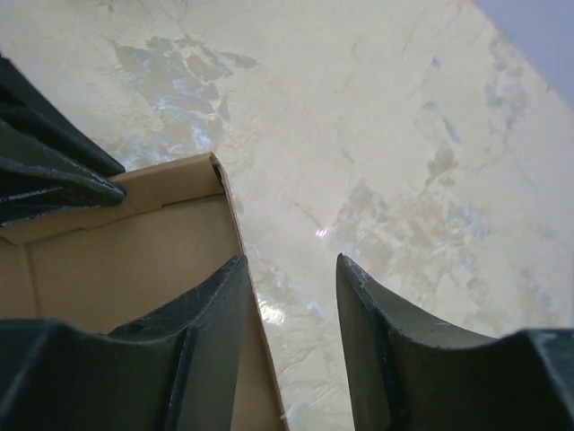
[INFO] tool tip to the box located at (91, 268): 132 millimetres
